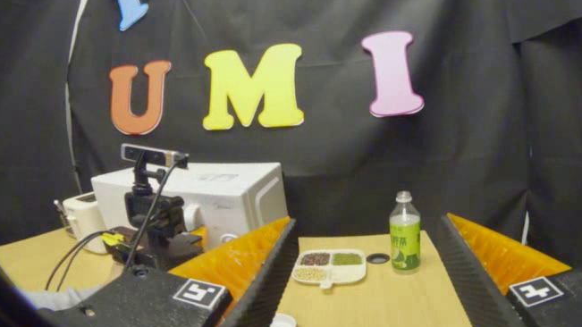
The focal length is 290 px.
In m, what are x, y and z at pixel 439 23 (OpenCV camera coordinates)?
(0.454, -0.490, 0.705)

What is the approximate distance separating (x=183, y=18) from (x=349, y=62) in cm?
69.6

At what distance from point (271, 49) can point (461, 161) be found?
0.760 m

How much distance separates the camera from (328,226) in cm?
92.5

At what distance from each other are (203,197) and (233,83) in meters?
0.569

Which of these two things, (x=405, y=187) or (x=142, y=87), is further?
(x=142, y=87)

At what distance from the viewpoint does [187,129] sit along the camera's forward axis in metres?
1.030

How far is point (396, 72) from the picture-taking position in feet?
2.600

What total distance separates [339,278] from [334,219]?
0.343 m

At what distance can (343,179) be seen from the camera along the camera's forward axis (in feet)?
2.936

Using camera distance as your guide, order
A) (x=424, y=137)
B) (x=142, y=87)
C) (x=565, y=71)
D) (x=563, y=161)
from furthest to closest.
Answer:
(x=142, y=87), (x=424, y=137), (x=563, y=161), (x=565, y=71)

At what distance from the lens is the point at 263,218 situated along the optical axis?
24.59 inches

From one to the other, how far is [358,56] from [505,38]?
1.664 ft

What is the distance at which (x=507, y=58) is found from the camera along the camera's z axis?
64.7 centimetres

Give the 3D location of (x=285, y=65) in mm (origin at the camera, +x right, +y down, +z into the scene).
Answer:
(-27, -364, 903)

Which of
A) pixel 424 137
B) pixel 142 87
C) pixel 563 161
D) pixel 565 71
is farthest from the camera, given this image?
pixel 142 87

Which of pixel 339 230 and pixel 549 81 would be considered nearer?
pixel 549 81

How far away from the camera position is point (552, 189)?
56.0 cm

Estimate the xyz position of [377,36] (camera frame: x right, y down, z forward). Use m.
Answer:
(0.265, -0.456, 0.792)

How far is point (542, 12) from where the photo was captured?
444mm

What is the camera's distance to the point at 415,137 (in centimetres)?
81.7

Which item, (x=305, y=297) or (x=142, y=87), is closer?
(x=305, y=297)

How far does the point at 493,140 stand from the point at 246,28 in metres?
0.947
